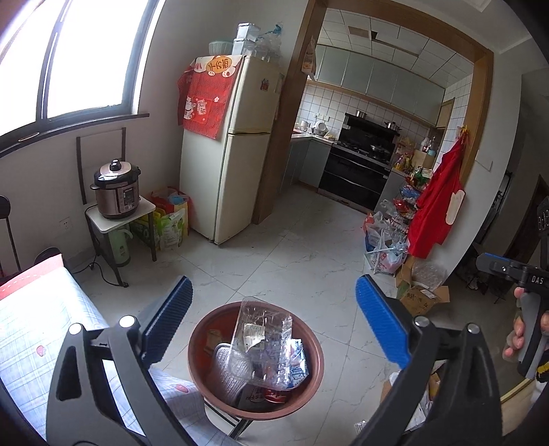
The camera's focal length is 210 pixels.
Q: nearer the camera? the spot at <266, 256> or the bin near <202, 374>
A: bin near <202, 374>
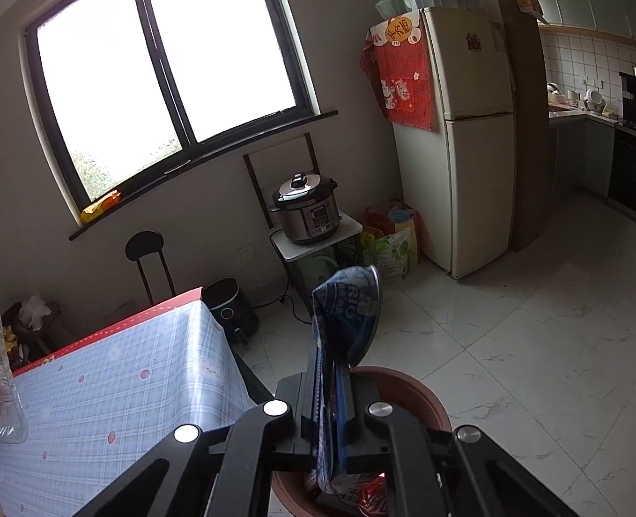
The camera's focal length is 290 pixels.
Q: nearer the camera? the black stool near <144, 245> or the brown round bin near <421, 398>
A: brown round bin
